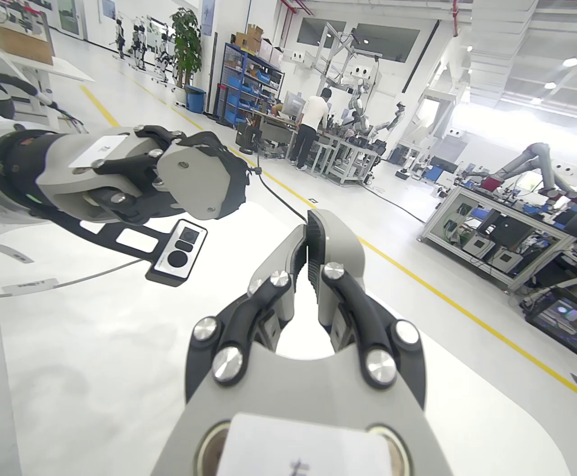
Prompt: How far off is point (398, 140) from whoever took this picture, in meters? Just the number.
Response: 6.19

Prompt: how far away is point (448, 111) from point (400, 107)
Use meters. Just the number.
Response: 2.61

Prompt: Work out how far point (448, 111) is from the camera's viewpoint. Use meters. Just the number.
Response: 5.53

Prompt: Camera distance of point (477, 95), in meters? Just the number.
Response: 5.10

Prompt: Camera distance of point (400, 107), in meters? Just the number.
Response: 4.04

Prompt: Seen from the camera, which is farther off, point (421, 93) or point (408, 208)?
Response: point (421, 93)

